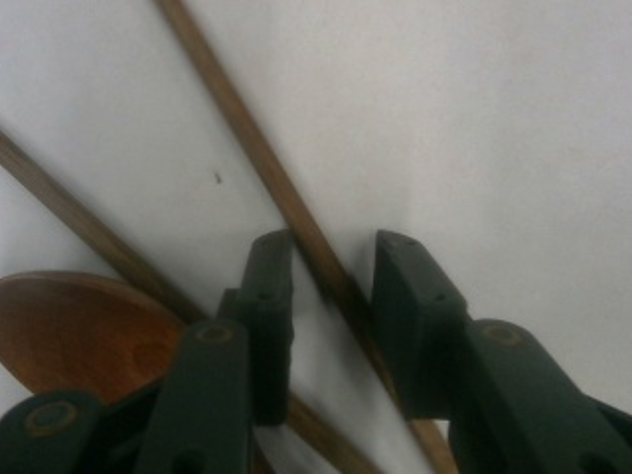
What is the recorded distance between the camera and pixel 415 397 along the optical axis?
72 millimetres

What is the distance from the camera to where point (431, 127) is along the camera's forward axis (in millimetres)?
105

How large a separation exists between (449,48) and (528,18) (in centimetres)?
2.0

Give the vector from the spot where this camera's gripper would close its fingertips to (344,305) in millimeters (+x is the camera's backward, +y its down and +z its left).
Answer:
(2, 11, -4)

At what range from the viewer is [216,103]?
3.99 inches

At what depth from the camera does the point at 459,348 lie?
2.64 inches

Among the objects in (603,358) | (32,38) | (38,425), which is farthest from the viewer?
(603,358)

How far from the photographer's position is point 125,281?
4.21 inches

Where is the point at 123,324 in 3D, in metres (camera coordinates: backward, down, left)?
(-0.084, 0.018, 0.039)

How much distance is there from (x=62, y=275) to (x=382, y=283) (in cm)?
6.5

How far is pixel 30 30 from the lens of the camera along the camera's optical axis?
9.6 centimetres

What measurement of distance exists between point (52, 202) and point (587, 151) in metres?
0.133

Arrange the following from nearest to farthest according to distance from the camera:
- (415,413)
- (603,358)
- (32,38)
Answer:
1. (415,413)
2. (32,38)
3. (603,358)

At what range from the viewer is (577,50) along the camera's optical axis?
0.343 ft

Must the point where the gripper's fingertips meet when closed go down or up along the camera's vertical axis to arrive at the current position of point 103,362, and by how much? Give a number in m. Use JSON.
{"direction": "down", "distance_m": 0.019}

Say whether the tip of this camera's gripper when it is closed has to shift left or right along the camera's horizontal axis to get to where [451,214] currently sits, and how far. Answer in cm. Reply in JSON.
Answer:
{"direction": "right", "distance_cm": 3.0}

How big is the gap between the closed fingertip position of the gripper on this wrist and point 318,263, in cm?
0.5

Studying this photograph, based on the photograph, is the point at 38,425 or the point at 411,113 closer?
the point at 38,425

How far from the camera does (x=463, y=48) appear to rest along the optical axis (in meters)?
0.103

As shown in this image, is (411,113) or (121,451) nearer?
(121,451)

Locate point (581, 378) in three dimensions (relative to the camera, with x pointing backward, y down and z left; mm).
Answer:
(-119, 38, -72)

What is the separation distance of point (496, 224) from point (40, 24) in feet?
0.393

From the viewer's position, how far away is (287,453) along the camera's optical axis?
0.118m

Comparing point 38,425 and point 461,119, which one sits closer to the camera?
point 38,425

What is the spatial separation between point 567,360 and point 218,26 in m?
0.123

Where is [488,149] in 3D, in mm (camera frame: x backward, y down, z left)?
(-107, -22, -42)

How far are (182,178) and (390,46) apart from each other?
5.9 cm
